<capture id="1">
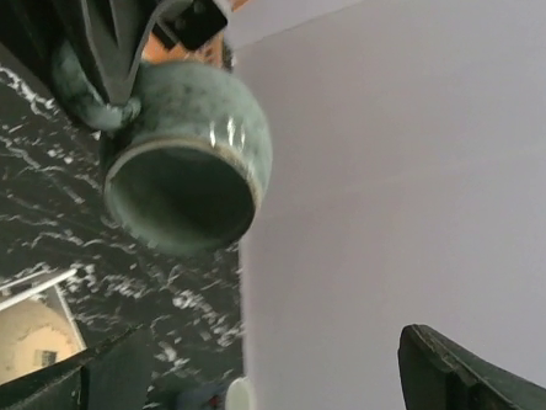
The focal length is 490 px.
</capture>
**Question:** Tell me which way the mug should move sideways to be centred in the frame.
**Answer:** Right.

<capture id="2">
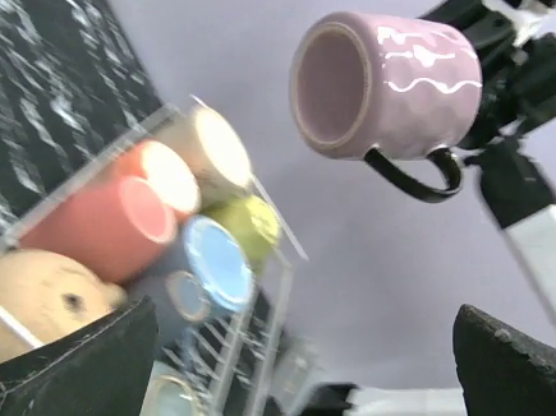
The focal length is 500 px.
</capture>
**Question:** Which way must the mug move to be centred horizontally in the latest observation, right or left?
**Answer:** Left.

